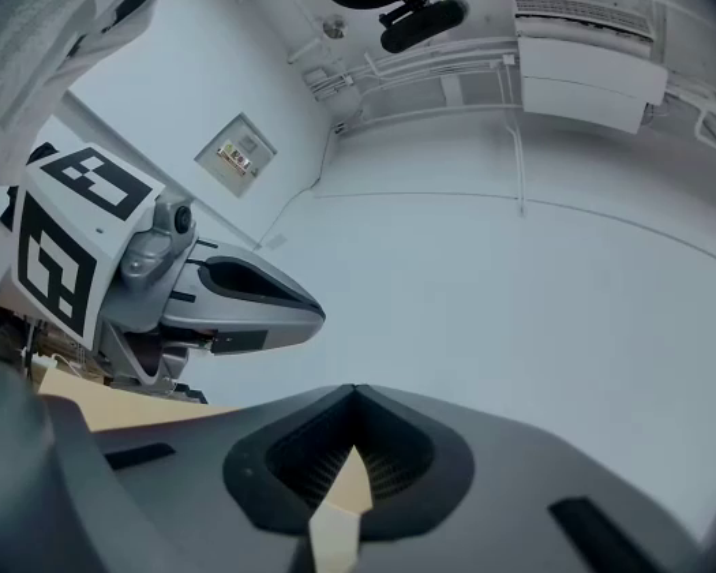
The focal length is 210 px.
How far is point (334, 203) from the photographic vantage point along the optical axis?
1.553 meters

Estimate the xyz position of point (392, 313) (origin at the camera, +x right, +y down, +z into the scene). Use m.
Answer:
(0.164, 0.127, 0.975)

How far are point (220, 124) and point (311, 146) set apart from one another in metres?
0.875

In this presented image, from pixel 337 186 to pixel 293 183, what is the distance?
16.40 inches

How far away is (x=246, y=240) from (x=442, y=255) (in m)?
1.432

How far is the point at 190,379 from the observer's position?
1.284 meters

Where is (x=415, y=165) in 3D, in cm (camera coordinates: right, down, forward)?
(41.5, -86.6, 133.6)

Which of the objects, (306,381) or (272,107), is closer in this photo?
(306,381)

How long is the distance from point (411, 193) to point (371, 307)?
2.593ft

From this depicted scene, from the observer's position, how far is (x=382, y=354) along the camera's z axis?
0.901m

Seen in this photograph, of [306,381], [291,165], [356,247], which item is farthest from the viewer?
[291,165]

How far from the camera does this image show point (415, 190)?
124.2cm

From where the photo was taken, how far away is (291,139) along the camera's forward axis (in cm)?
155.6

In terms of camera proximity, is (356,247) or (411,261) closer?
(411,261)

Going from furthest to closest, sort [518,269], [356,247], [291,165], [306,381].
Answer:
[291,165]
[356,247]
[306,381]
[518,269]

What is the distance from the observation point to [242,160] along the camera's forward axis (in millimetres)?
1302

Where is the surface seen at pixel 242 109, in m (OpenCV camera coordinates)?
(-0.868, -1.348, 1.144)

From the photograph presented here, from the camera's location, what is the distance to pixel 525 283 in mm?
738

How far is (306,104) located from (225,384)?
8.229 feet

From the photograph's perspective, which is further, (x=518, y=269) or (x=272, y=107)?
(x=272, y=107)

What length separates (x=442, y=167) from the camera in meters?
1.224

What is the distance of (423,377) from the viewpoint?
77.9cm

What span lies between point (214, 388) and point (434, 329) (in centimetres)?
162.5
